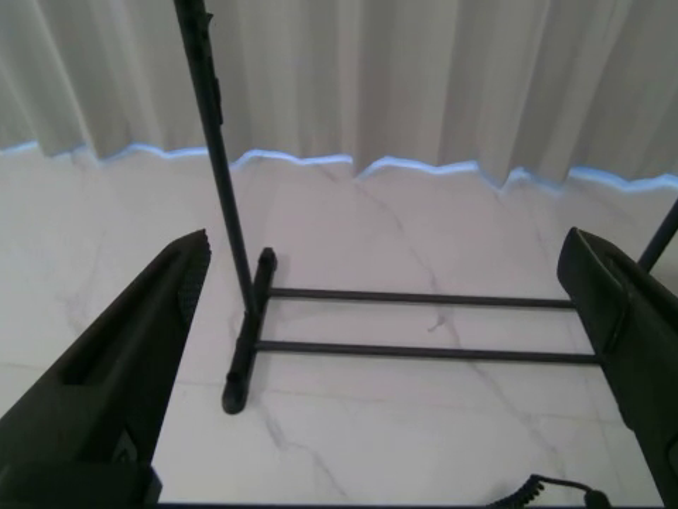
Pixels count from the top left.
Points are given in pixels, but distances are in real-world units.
From pixel [321, 383] to pixel [109, 181] it is 92.6 cm.
The Euclidean distance from pixel [375, 447] to pixel [60, 167] measures 124.8 cm.
Looking through the camera, pixel [109, 181] is about 134.4 cm away.
The distance between the camera and pixel [60, 167] comes out to 139.1 cm.
In this image, the depth of pixel [495, 177] is roughly 134.1 cm.
Checking pixel [462, 316] against pixel [375, 447], the one with less depth is pixel [375, 447].
